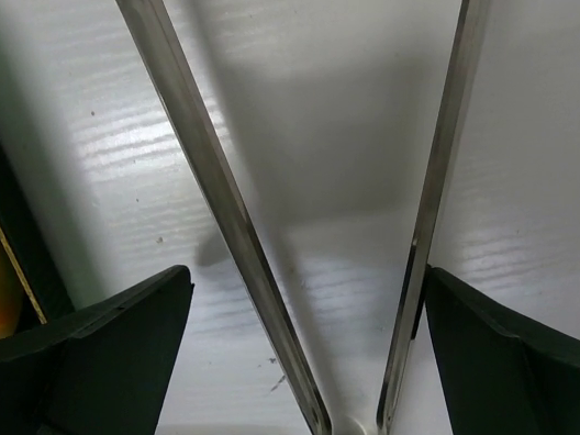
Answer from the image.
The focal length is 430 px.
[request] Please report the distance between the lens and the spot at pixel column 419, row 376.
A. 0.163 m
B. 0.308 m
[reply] A. 0.163 m
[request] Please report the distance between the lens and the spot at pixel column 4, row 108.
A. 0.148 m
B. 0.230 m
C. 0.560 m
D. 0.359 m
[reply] A. 0.148 m
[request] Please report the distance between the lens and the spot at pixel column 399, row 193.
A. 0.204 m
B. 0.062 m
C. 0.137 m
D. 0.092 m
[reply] C. 0.137 m
